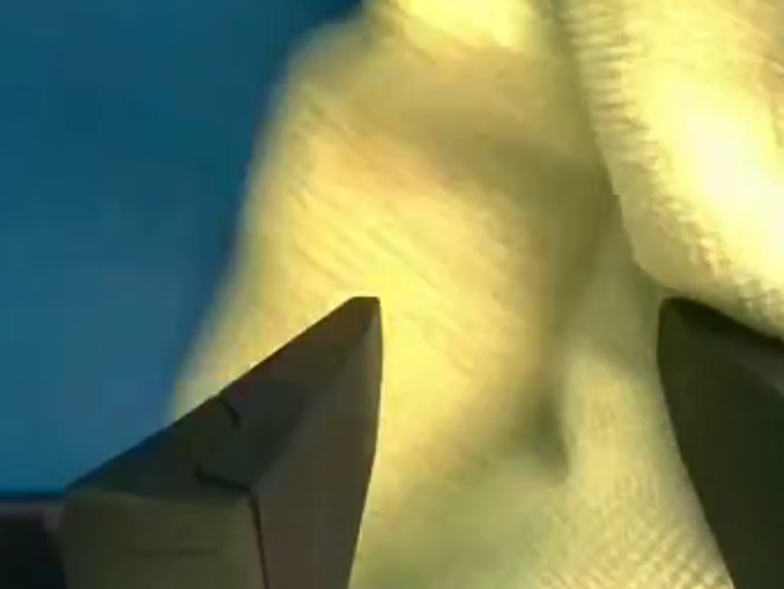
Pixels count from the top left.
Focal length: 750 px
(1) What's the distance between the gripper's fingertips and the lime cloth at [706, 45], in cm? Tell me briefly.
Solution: Around 4.6 centimeters to the lime cloth at [706, 45].
